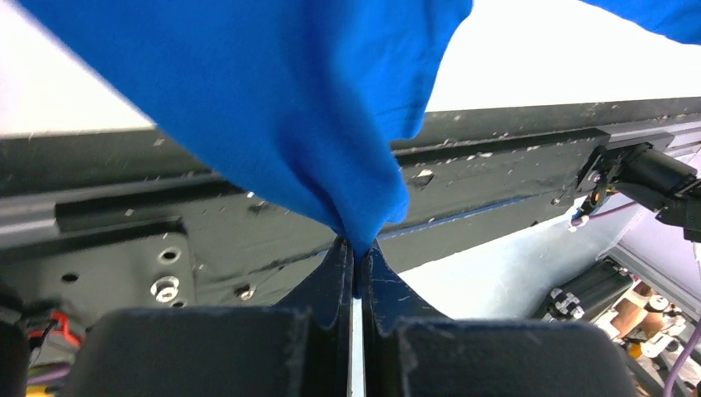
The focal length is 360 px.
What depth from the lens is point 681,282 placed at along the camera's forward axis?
666 millimetres

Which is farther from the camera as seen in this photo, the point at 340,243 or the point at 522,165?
the point at 522,165

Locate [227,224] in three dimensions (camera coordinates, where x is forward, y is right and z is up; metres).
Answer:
(0.196, -0.071, -0.014)

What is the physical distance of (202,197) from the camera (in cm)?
17.8

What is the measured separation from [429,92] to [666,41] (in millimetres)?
281

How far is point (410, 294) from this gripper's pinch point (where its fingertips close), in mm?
65

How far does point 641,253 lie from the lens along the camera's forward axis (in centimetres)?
71.3

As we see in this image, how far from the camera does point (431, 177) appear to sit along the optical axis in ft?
0.870

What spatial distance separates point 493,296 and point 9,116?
0.560 m

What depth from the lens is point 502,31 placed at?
213mm

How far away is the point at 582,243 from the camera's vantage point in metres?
0.608

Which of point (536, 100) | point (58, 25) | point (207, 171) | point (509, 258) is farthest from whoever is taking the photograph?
point (509, 258)

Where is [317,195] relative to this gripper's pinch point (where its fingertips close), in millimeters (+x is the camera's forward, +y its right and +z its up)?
(2, -16, 21)

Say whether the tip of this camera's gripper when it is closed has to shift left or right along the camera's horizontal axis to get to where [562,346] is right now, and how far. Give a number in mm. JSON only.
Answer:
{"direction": "right", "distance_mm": 18}

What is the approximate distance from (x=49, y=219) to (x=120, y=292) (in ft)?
0.167

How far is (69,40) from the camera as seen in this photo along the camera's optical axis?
0.380 ft

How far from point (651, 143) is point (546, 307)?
1.275 ft

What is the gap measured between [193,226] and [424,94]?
145 mm

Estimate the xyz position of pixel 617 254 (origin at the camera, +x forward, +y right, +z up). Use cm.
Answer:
(74.0, 54.7, -11.7)

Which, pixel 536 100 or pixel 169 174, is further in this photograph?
pixel 536 100

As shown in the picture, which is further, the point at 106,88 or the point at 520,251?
the point at 520,251

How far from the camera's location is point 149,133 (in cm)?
15.2

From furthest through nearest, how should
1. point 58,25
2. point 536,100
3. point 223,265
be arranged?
1. point 536,100
2. point 223,265
3. point 58,25

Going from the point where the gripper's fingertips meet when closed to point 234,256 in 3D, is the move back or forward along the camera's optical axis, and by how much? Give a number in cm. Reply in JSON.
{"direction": "forward", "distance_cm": 6.2}

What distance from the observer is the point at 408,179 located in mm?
253

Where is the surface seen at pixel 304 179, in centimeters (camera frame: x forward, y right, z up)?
(15.3, -2.2, 0.8)

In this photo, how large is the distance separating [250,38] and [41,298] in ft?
0.494
